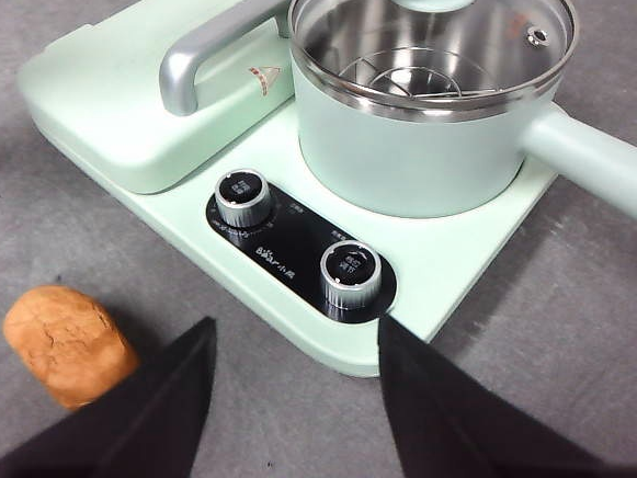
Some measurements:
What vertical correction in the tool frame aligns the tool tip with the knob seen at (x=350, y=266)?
5.1 cm down
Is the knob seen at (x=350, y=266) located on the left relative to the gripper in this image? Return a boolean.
False
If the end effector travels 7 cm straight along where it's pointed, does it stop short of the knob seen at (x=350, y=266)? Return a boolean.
True
